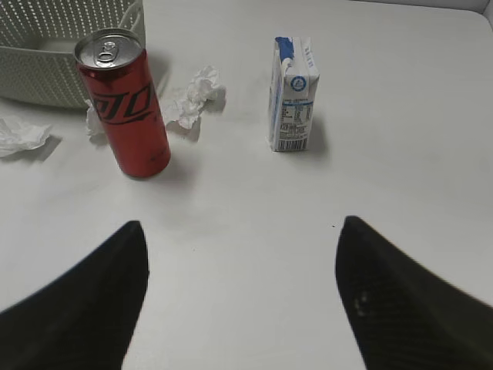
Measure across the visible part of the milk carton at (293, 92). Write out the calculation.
Real size ≈ 11.5 cm
Endpoints: (288, 150), (298, 38)
Apparent size = sqrt((298 - 288)^2 + (150 - 38)^2) = 112 px
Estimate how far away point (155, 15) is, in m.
0.591
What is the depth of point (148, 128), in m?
0.345
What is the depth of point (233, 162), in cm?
40.9
